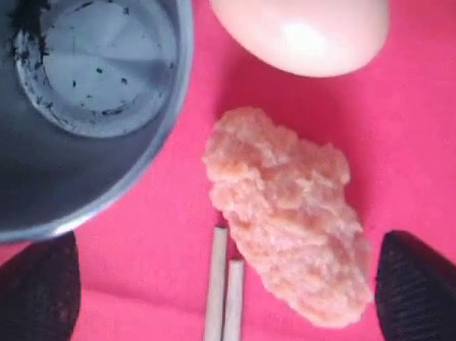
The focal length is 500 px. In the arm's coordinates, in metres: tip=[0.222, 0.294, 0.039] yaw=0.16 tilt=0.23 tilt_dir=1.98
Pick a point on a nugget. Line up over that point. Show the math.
Nugget: at (288, 213)
Going straight down, the gripper lands at: (236, 223)
Offset right in the picture ≈ 0.015 m
Offset up in the picture ≈ 0.006 m
Picture right, in the arm's axes = (cos(yaw), sin(yaw)) = (cos(0.16), sin(0.16)) = (0.987, 0.159)
Picture up, in the arm's axes = (-sin(yaw), cos(yaw)) = (-0.159, 0.987)
Move = offset right × picture right + offset up × picture up = 0.015 × (0.987, 0.159) + 0.006 × (-0.159, 0.987) = (0.014, 0.008) m
New position = tip + move = (0.222, 0.294) + (0.014, 0.008) = (0.236, 0.302) m
Distance to move = √(0.014² + 0.008²) = 0.016 m
Lined up to begin with (within 0.02 m)? 0.016 < 0.02, so yes
